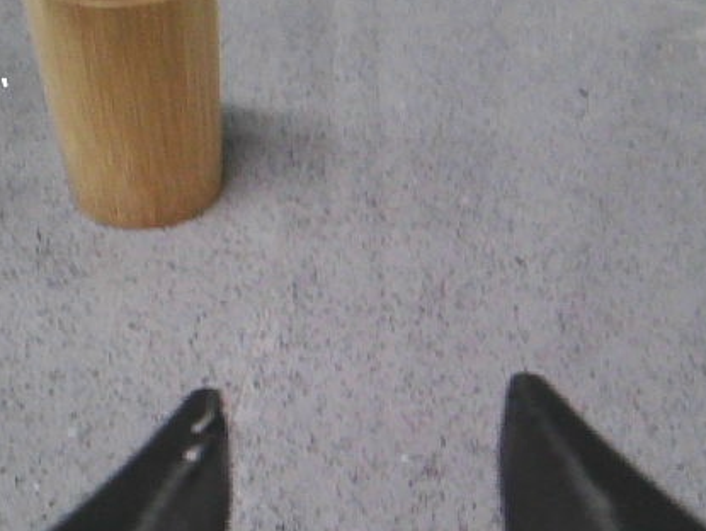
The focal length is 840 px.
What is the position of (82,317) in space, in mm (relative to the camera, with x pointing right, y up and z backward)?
(-121, -23, -381)

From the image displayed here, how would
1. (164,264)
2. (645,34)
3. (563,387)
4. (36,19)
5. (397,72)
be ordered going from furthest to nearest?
(645,34), (397,72), (164,264), (563,387), (36,19)

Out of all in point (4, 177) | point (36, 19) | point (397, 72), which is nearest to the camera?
point (36, 19)

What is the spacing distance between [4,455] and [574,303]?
259mm

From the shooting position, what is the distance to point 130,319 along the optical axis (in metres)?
0.38

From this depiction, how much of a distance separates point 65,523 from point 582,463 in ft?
0.17

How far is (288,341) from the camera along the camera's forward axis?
38.0 centimetres

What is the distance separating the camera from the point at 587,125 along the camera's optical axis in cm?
51.6

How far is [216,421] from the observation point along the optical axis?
4.01 inches

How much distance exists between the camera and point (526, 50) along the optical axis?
57.4 centimetres

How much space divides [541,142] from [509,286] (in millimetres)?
126

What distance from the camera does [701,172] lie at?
0.49 meters

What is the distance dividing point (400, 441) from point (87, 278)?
16.6 centimetres

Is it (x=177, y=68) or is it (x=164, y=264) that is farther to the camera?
(x=164, y=264)

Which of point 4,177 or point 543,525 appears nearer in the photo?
point 543,525

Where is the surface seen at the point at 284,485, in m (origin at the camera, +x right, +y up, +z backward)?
(-0.026, -0.085, -0.330)

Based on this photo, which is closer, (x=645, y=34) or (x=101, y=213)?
(x=101, y=213)

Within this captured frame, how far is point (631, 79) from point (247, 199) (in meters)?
0.28

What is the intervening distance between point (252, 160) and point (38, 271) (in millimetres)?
130

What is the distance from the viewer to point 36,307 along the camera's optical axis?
1.257 feet

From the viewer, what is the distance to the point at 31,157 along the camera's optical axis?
0.46 metres

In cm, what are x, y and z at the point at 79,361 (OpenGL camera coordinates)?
(-11.7, -4.1, -36.5)

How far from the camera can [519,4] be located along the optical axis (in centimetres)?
62.0
